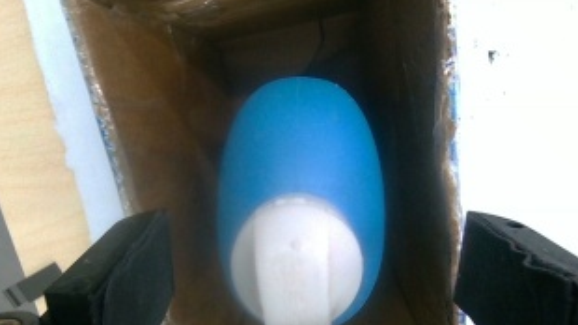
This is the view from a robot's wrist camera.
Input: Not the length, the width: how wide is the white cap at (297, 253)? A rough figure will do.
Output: 3 centimeters
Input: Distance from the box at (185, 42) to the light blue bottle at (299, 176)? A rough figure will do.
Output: 12 centimeters
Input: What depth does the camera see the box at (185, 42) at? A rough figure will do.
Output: 19 centimeters
